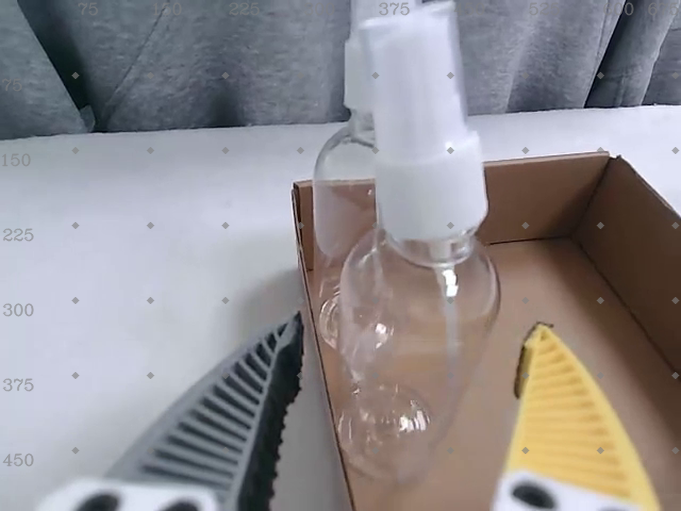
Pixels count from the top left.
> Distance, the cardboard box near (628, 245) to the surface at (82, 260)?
roughly 32.7 cm
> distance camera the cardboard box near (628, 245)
roughly 27.7 cm
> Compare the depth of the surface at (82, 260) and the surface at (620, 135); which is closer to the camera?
the surface at (82, 260)
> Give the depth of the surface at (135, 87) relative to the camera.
roughly 39.8 cm
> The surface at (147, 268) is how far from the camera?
roughly 29.4 cm
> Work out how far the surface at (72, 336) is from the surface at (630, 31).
roughly 46.7 cm
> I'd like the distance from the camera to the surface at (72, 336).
roughly 25.8 cm
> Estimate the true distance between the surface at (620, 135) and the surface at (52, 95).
roughly 47.4 cm
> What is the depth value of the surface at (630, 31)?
roughly 39.7 cm
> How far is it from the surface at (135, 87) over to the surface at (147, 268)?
roughly 18.8 cm
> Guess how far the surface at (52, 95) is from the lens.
roughly 38.6 cm
